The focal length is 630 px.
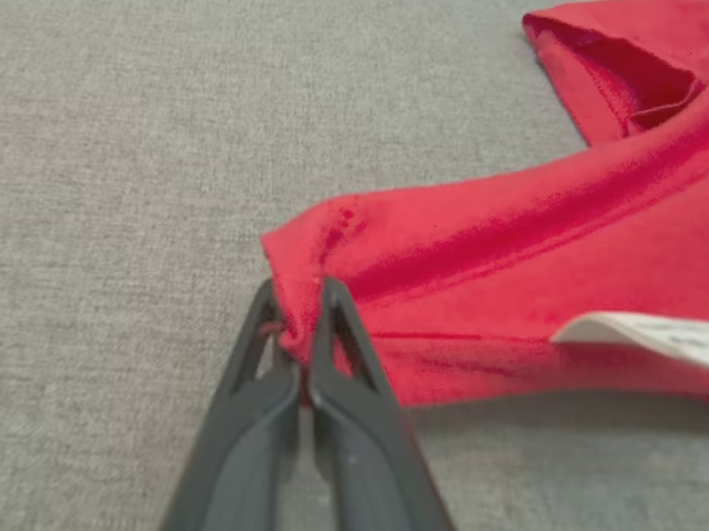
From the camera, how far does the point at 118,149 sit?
6.61 inches

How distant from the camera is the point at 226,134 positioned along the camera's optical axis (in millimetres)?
178

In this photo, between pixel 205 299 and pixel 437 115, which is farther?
pixel 437 115

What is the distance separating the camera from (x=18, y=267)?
0.452ft

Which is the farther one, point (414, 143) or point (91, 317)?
point (414, 143)

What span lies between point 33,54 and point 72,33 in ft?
0.057

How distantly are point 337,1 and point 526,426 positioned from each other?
18.6 cm

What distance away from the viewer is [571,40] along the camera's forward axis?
0.231 metres

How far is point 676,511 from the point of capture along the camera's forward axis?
12.7cm

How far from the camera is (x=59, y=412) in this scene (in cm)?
11.8

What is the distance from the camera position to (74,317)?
0.434ft

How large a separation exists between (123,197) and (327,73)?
0.282ft

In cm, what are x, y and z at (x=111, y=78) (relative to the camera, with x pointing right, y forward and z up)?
(-7.6, 19.0, 5.9)

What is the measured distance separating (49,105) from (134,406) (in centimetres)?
10.4

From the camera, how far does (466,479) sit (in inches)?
4.88

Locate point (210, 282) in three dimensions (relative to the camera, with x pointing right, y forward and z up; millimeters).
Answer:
(-33, 143, -4)

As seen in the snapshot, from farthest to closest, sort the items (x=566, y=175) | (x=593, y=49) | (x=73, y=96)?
(x=593, y=49), (x=73, y=96), (x=566, y=175)

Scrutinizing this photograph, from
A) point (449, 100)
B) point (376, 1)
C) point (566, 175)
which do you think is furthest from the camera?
point (376, 1)

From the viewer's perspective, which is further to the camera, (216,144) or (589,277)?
(216,144)

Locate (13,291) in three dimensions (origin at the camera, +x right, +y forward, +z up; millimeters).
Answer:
(-75, 134, -6)

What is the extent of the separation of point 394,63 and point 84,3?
0.116 metres

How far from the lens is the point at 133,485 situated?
0.113m
